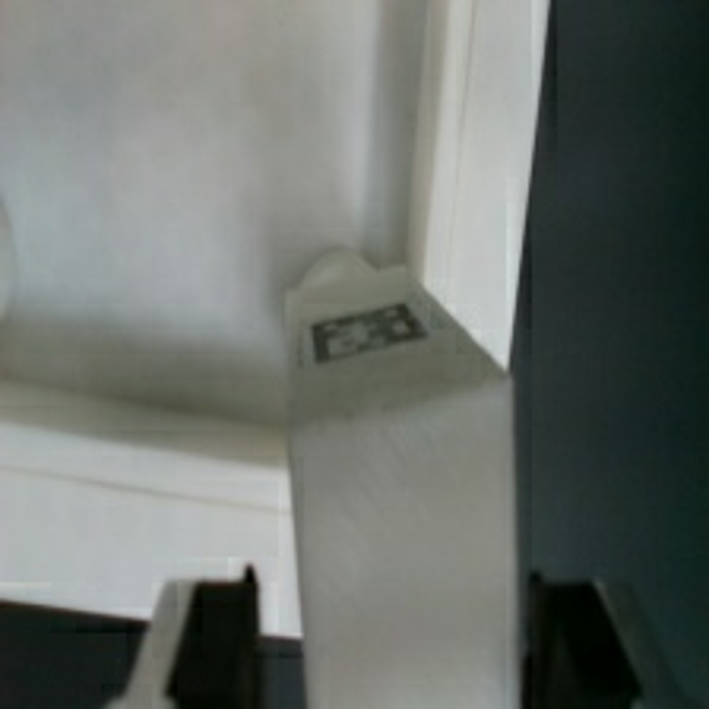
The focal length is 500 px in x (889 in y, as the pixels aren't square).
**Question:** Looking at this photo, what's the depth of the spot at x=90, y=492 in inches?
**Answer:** 5.2 inches

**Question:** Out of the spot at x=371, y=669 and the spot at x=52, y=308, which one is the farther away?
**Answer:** the spot at x=52, y=308

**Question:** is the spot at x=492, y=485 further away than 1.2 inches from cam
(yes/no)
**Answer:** yes

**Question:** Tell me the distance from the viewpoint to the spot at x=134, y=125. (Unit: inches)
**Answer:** 5.9 inches

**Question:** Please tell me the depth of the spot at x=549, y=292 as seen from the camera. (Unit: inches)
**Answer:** 6.8 inches

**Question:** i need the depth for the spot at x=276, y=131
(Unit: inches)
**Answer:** 6.1 inches

